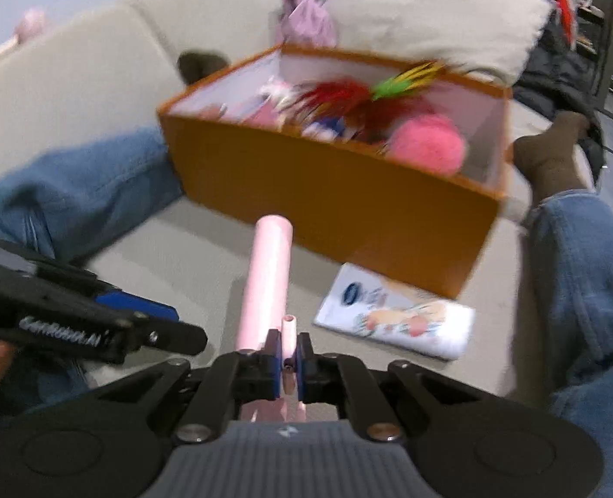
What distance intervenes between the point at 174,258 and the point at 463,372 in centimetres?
28.0

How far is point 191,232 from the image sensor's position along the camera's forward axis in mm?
323

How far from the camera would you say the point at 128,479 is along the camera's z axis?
37 millimetres

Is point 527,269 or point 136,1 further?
point 136,1

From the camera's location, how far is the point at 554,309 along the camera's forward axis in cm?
19.2

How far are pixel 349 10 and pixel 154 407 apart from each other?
700 mm

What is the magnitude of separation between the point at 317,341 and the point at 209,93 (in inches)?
10.75

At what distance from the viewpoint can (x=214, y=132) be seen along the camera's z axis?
0.242 metres

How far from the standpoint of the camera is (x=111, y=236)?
31.7 cm

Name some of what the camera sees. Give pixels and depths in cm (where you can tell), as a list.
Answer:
- white tissue pack (400,321): 22.0 cm
- pink roller (267,282)

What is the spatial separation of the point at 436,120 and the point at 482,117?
6.6cm

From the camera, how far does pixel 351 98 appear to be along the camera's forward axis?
0.312 meters

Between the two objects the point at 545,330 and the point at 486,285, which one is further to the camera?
the point at 486,285

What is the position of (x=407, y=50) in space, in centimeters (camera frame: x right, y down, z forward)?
(18.0, -34.9, 47.5)

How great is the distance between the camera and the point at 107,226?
29.9 centimetres

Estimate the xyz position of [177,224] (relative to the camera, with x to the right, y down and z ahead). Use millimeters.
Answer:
(-140, -27, 334)

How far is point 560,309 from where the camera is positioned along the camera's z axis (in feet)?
0.604

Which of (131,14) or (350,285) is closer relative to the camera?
(350,285)
